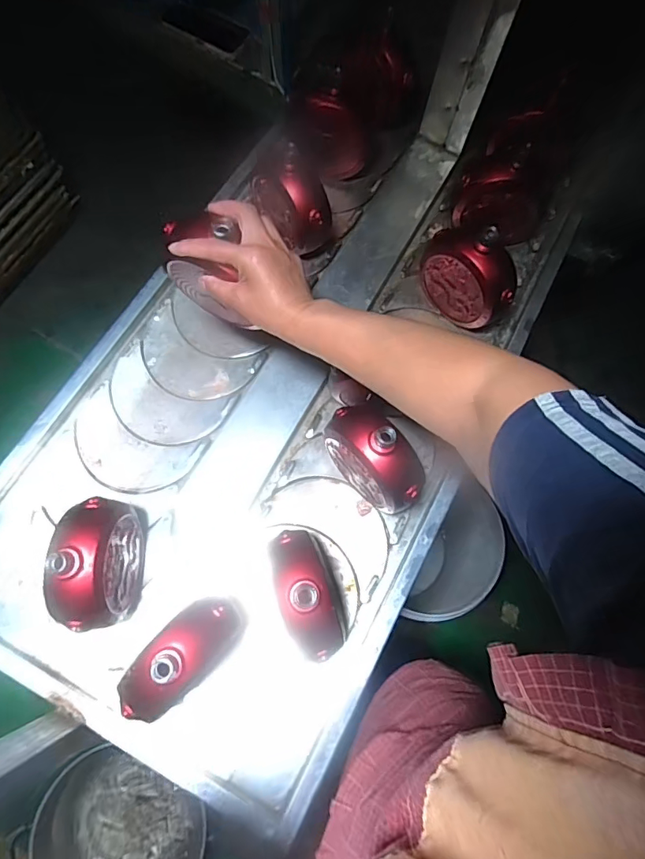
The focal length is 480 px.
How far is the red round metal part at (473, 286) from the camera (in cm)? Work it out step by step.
Opposite edges: (465, 229), (465, 330)
Physical span ≈ 14.4 cm
Span in the image = 330 − 229 = 101 px
Distance = focal length × physical span / span in the image = 480 × 14.4 / 101 = 68.4 cm
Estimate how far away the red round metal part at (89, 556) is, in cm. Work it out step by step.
Opposite edges: (94, 496), (94, 629)
Physical span ≈ 15.1 cm
Span in the image = 629 − 496 = 133 px
Distance = focal length × physical span / span in the image = 480 × 15.1 / 133 = 54.5 cm
